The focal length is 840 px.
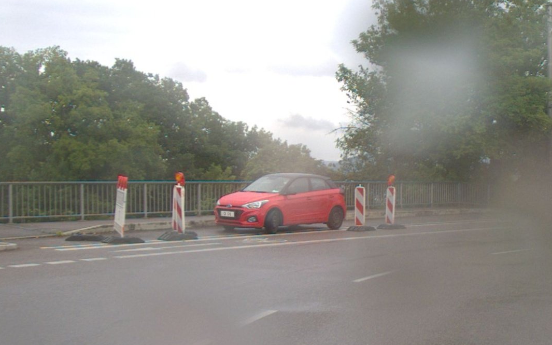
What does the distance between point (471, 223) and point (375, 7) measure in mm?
23179

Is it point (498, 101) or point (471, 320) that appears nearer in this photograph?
point (471, 320)

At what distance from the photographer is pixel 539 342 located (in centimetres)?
825

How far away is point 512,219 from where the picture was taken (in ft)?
94.9

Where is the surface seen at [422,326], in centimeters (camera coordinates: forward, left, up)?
(896, -159, -158)

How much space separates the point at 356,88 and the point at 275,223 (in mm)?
23231

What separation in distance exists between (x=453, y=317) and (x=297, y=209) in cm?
1270

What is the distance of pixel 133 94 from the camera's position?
7496 cm

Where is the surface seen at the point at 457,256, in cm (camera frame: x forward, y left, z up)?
(1662, -366, -160)

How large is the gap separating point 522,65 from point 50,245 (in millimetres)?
29229

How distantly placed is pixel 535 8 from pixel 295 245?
3661 cm

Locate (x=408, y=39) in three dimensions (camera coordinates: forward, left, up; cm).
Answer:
(4199, -668, 641)

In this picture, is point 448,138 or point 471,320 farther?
point 448,138

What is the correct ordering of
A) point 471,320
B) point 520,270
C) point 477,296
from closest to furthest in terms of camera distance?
point 471,320 → point 477,296 → point 520,270

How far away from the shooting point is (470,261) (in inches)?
620

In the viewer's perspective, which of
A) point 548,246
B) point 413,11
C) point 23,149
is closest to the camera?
point 548,246

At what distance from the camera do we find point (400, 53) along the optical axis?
4084 cm

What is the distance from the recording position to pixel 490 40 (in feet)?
129

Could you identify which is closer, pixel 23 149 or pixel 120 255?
pixel 120 255

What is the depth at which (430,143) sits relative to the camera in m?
36.7

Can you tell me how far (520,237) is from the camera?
21705mm

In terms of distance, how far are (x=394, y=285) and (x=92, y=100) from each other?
60.1 meters

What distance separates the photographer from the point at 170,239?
19104 millimetres
